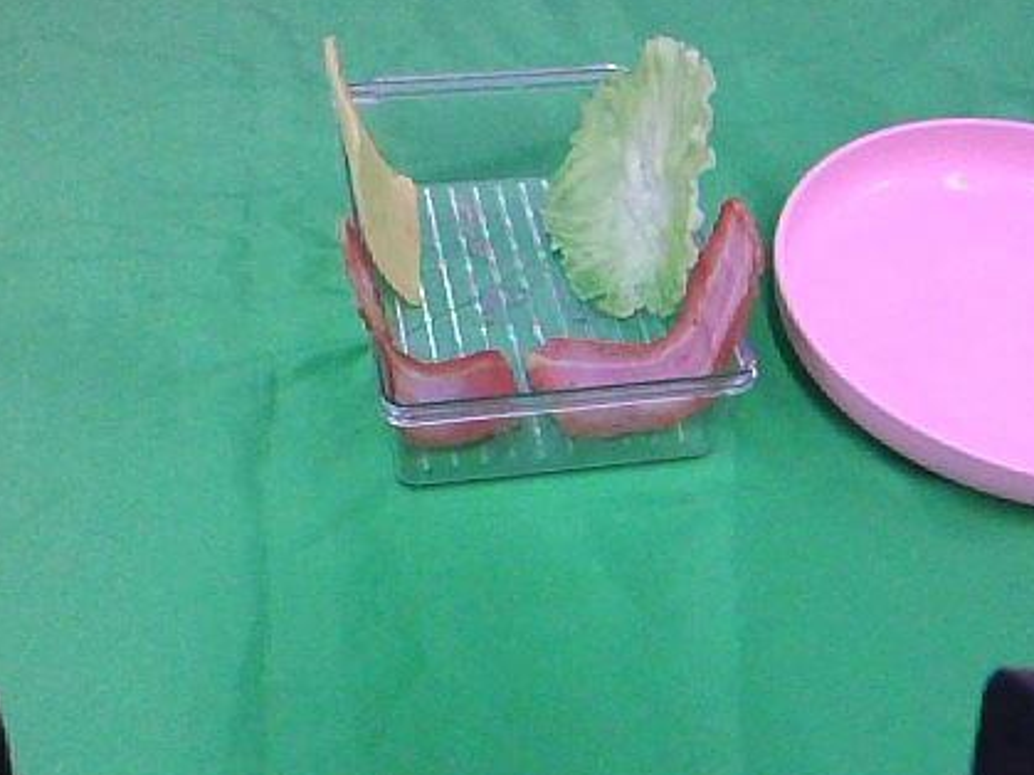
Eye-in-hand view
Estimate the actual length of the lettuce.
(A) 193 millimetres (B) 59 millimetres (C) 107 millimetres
(C) 107 millimetres
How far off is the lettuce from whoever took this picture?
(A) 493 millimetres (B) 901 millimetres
(A) 493 millimetres
